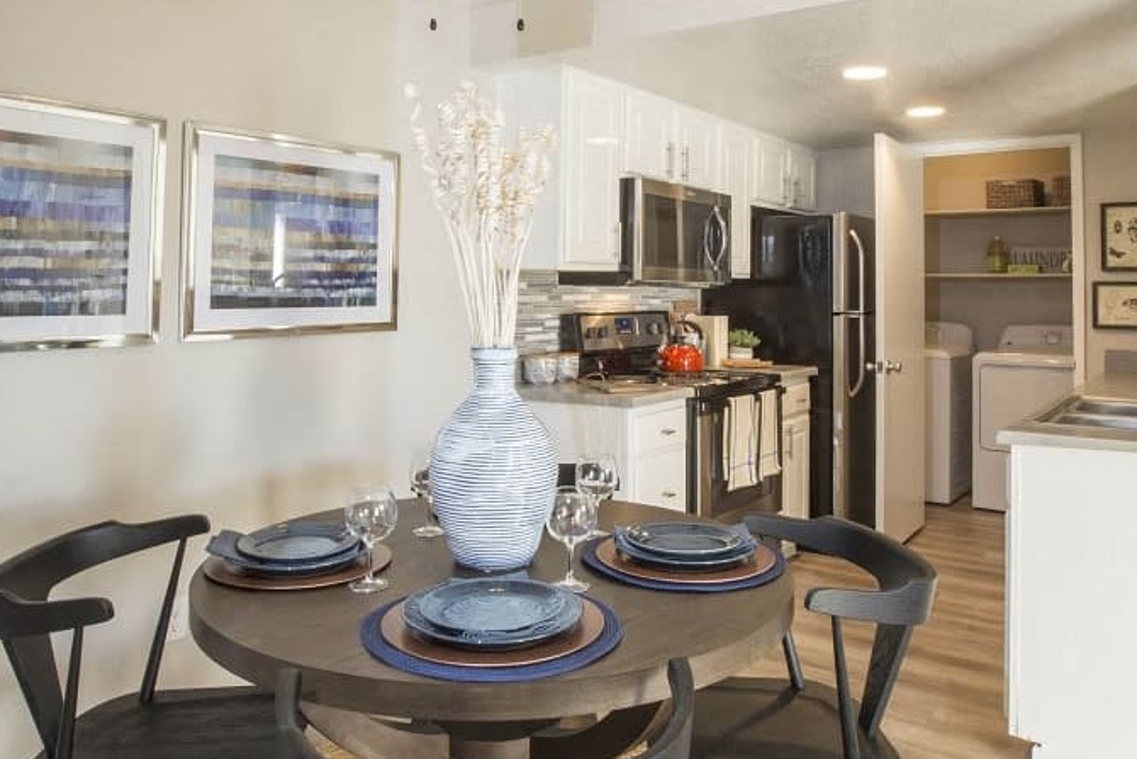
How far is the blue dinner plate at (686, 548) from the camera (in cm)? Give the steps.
Edge pixels: (615, 545), (758, 545)
Actual span: about 25.7 cm
Apparent span = 758 - 615 = 143 px
Focal length: about 930 px
Distance = focal length * actual span / apparent span = 930 * 25.7 / 143 = 167.1 cm
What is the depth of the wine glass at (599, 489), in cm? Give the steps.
Edge pixels: (597, 458), (597, 535)
Actual span: about 15.7 cm
Apparent span = 535 - 458 = 77 px
Distance = focal length * actual span / apparent span = 930 * 15.7 / 77 = 189.6 cm
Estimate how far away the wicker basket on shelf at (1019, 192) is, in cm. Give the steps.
Edge pixels: (985, 195), (1046, 192)
Actual span: about 38.2 cm
Apparent span = sqrt((1046 - 985)^2 + (195 - 192)^2) = 61 px
Distance = focal length * actual span / apparent span = 930 * 38.2 / 61 = 582.4 cm
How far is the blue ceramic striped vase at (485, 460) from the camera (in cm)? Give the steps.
Edge pixels: (491, 347), (489, 573)
Actual span: about 39.6 cm
Apparent span = sqrt((491 - 489)^2 + (573 - 347)^2) = 226 px
Distance = focal length * actual span / apparent span = 930 * 39.6 / 226 = 163.0 cm
